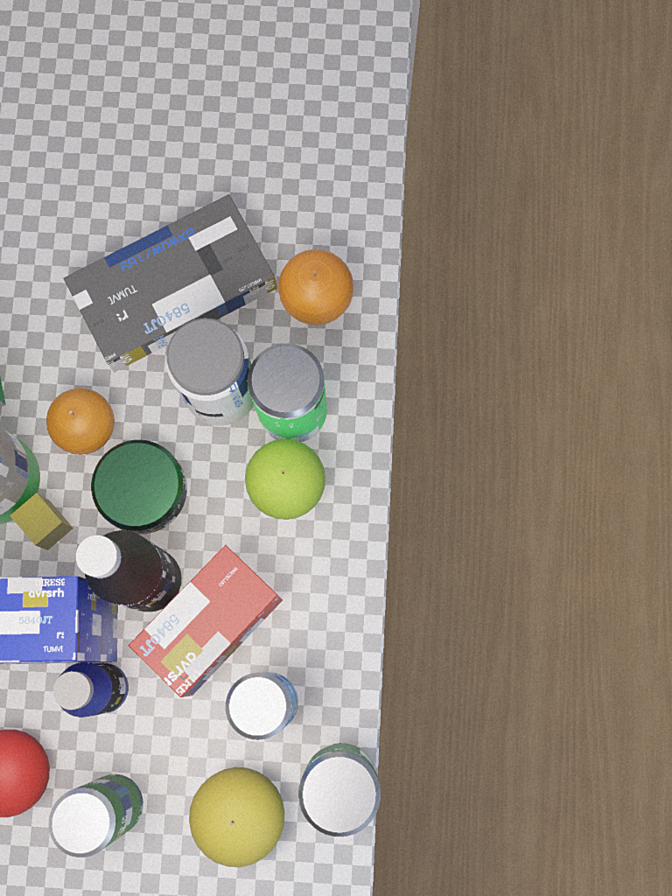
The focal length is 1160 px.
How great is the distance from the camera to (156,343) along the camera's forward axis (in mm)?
1106

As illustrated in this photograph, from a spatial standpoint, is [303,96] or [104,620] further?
[303,96]

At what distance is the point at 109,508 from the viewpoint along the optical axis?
1.063m

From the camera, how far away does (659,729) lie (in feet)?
5.500

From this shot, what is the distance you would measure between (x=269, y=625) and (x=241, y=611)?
3.15 inches

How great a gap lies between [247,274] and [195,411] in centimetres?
14.2

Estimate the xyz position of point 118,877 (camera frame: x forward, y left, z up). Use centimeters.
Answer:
(103.6, 19.3, -38.2)

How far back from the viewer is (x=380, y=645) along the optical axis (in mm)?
1071

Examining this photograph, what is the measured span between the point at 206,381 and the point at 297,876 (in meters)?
0.445

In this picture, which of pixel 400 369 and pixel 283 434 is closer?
pixel 283 434

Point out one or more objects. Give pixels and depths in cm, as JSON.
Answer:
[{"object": "bottle", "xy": [91, 689], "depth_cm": 94.9}]

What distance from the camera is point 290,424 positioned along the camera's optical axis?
3.345 ft

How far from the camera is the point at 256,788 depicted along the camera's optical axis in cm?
98.7

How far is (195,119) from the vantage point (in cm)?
117.1

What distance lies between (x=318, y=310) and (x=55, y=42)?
1.344ft

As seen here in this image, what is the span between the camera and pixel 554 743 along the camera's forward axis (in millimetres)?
1675

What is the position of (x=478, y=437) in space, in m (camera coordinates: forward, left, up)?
(1.760, -0.215, 0.017)
